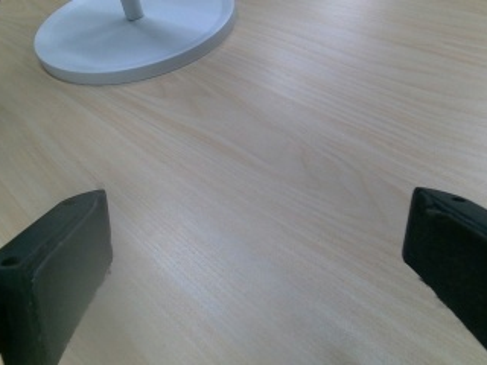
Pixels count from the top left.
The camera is 15.5 centimeters above the table.
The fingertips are 6.4 centimeters off the table.
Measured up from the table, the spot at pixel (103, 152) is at 0.0 centimeters.
